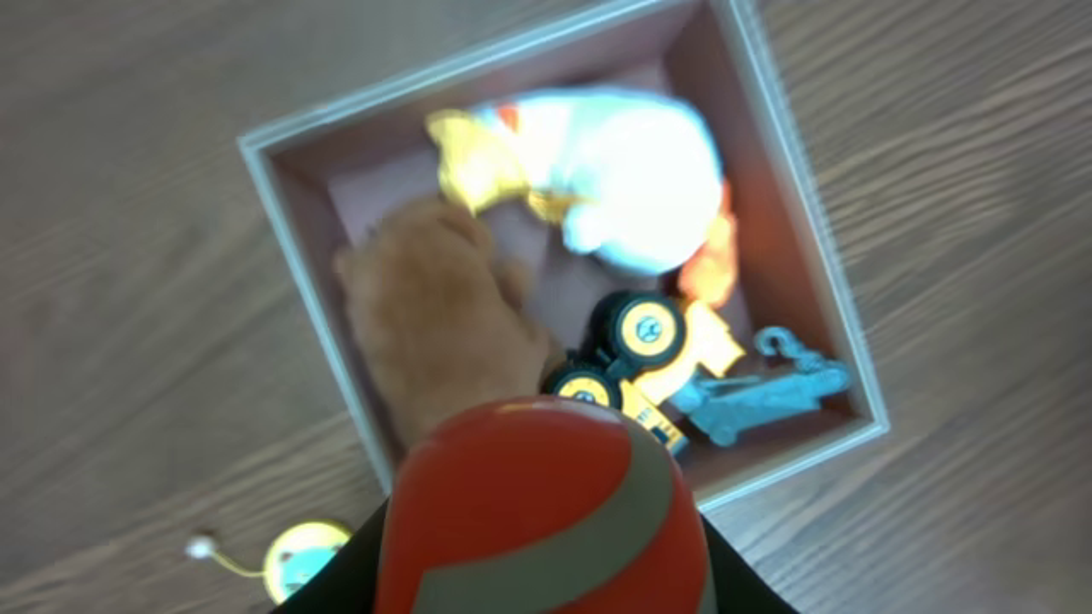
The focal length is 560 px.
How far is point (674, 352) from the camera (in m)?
0.24
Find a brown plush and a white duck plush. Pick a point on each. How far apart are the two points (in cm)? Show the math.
Brown plush: pixel (453, 343), depth ≈ 21.5 cm
White duck plush: pixel (601, 152), depth ≈ 23.3 cm
Gap across the image ≈ 9.9 cm
Depth gap = 23.3 − 21.5 = 1.8 cm
Distance = √(gap across the image² + depth gap²) = √(9.9² + 1.8²) = 10.1 cm
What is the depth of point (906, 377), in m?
0.32
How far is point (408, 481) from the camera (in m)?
0.07
